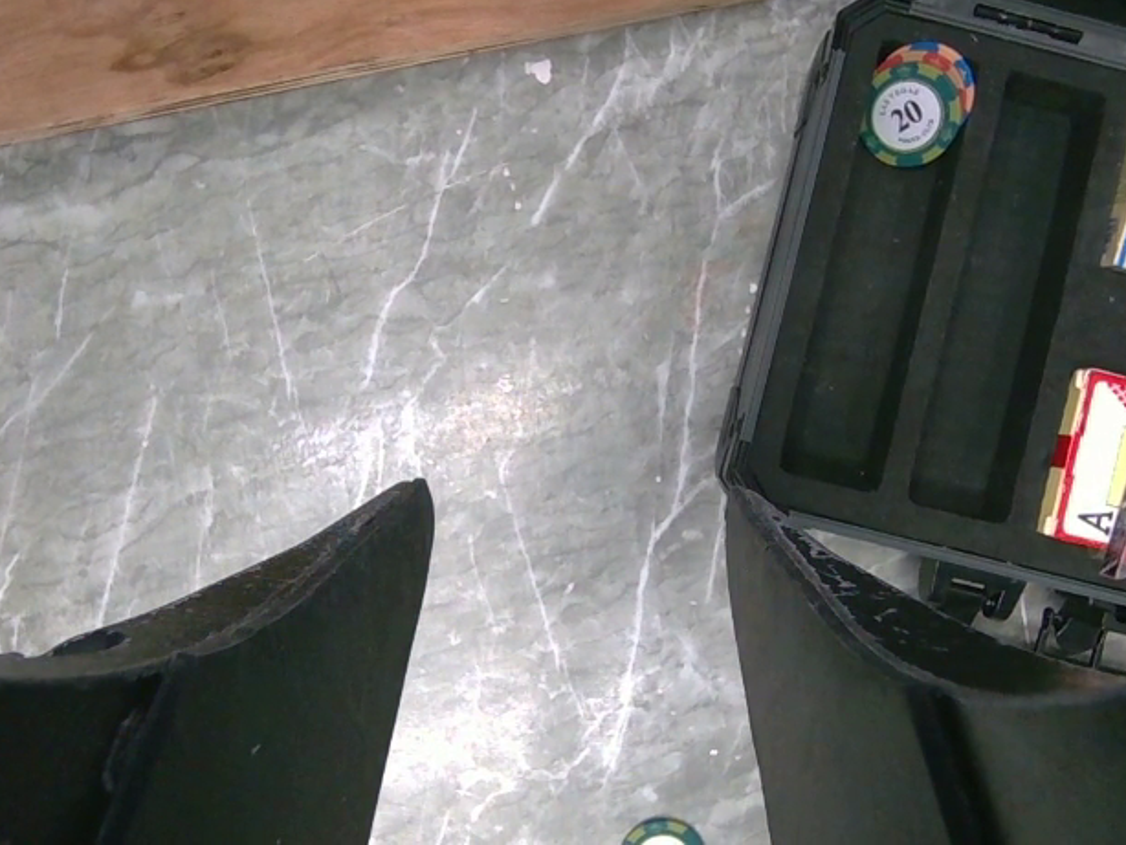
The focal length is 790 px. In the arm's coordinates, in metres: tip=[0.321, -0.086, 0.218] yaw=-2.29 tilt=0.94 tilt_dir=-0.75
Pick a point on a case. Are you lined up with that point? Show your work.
Case: at (943, 299)
Going straight down, the gripper lands at: (576, 474)
Error right in the image ≈ 0.141 m
Error up in the image ≈ 0.071 m
Image right, in the arm's axes = (cos(yaw), sin(yaw)) = (cos(-2.29), sin(-2.29)) = (-0.659, -0.752)
Image up, in the arm's axes = (-sin(yaw), cos(yaw)) = (0.752, -0.659)
Move = error right × image right + error up × image up = 0.141 × (-0.659, -0.752) + 0.071 × (0.752, -0.659) = (-0.040, -0.153) m
Goal = tip + move = (0.321, -0.086) + (-0.040, -0.153) = (0.281, -0.239) m
Length of the move = √((-0.040)² + (-0.153)²) = 0.158 m
Lined up (within 0.02 m)? 0.158 ≥ 0.02, so no
